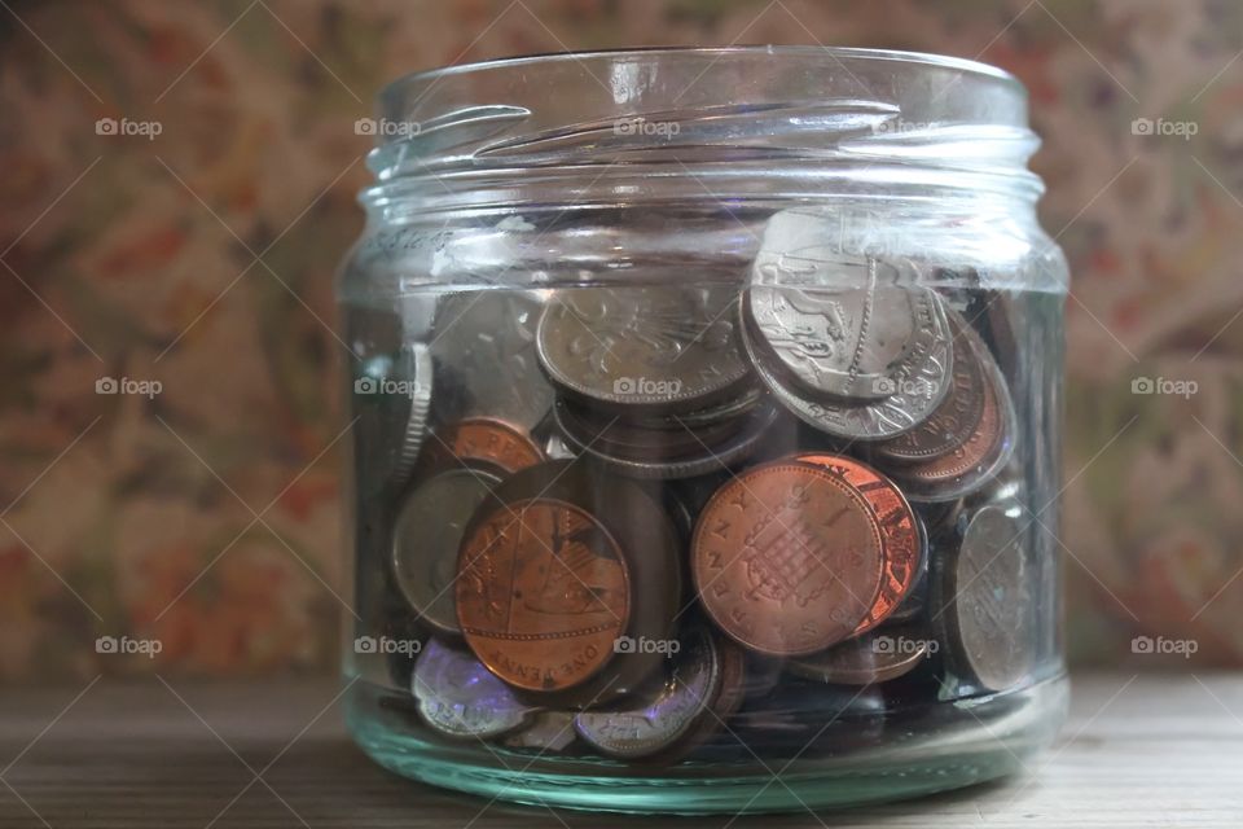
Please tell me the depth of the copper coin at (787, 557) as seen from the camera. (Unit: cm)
23.0
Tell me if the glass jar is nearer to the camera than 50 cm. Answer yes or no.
Yes
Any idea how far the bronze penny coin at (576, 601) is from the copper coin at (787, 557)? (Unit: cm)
2.2
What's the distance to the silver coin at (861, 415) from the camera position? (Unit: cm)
23.2
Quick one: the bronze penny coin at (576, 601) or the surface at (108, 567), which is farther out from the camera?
surface at (108, 567)
